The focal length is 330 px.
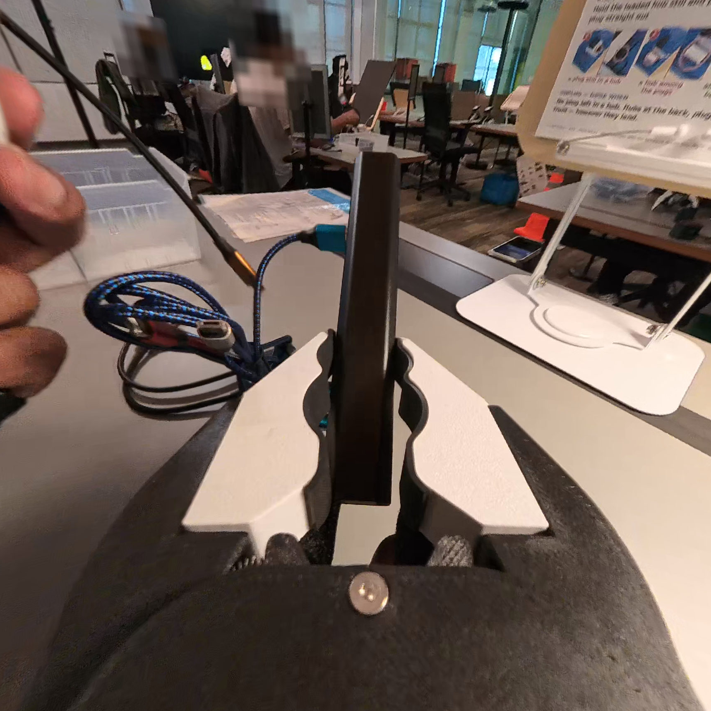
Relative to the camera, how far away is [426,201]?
394.7cm

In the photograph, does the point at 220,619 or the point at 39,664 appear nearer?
the point at 220,619

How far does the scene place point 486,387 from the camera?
293 mm

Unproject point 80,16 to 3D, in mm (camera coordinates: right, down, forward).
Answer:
(-3771, -4648, 4878)

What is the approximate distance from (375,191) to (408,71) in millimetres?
6339

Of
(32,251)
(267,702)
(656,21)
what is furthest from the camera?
(656,21)

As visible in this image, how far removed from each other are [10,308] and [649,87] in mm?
469

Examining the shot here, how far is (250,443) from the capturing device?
0.081 metres

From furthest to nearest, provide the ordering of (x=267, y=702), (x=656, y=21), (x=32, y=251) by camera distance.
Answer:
(x=656, y=21)
(x=32, y=251)
(x=267, y=702)

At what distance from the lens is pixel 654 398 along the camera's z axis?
0.924 feet

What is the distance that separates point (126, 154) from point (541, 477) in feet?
2.218

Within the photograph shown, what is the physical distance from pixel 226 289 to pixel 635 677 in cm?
43.7

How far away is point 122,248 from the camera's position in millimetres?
420

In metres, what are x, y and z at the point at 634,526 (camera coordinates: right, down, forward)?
(0.176, 0.108, 0.199)

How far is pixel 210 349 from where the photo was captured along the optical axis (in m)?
0.143

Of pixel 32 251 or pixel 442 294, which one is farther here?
pixel 442 294

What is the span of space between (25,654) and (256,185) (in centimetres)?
223.2

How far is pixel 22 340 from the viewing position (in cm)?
11.6

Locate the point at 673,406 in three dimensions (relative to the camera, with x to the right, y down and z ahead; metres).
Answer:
(0.274, 0.044, 0.275)

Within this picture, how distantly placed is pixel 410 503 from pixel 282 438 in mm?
34

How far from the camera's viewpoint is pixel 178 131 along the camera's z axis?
3560 mm

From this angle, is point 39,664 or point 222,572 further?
point 39,664

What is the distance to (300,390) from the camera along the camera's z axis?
9.9 centimetres
